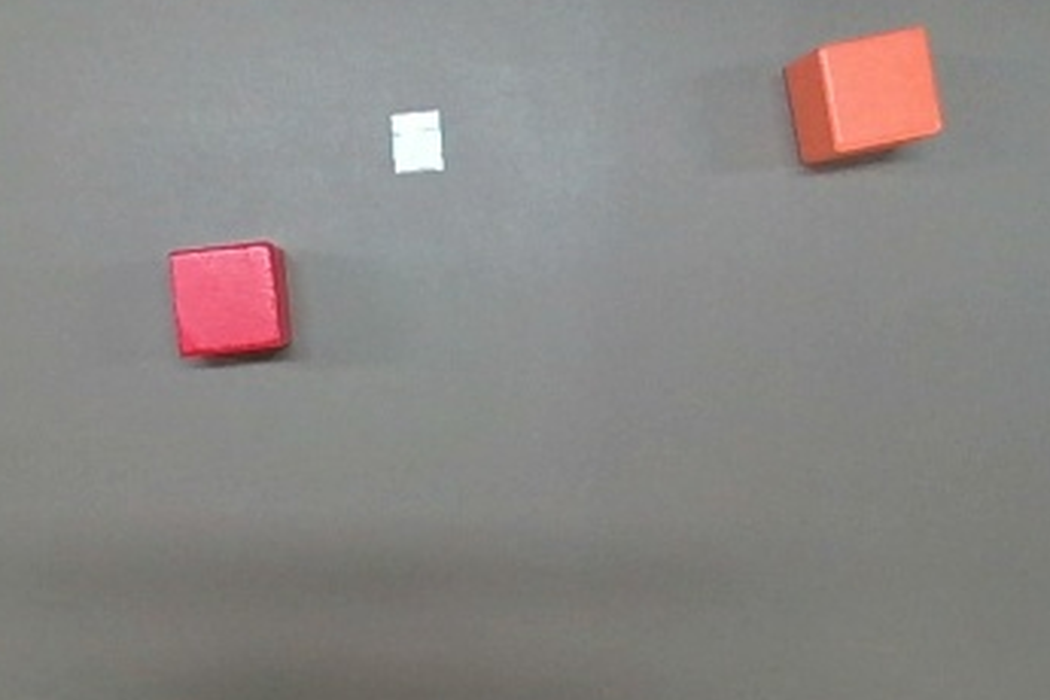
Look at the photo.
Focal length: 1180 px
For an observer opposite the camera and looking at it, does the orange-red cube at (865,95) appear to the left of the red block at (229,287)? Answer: yes
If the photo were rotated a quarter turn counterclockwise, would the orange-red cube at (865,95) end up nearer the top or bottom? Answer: top
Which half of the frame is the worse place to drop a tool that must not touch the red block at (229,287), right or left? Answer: left
